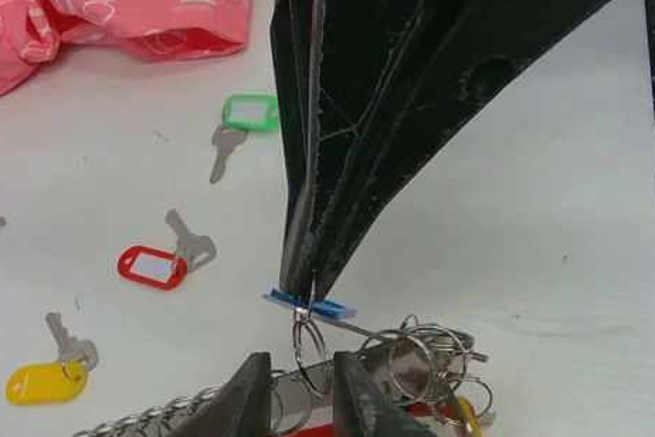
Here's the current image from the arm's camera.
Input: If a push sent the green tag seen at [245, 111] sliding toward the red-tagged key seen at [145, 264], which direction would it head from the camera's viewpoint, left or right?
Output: Left
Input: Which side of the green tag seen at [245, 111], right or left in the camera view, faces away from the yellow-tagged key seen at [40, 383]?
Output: Right
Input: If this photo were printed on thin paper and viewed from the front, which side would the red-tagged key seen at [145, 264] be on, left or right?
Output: Left
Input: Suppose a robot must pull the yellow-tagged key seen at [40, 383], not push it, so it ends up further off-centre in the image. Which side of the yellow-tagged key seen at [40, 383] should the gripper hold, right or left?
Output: Left
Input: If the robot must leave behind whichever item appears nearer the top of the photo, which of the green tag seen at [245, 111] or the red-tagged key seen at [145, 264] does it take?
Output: The red-tagged key
